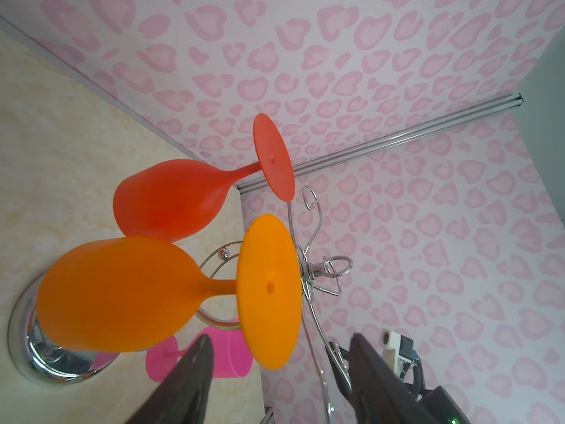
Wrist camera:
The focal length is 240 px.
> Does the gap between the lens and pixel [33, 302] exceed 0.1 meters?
yes
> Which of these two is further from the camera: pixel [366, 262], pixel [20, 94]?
Pixel [366, 262] is more distant.
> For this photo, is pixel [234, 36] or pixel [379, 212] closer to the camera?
pixel [234, 36]
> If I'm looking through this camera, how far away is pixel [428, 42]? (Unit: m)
The depth is 0.528 meters.
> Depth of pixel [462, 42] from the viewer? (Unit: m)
Estimated at 0.543 meters.
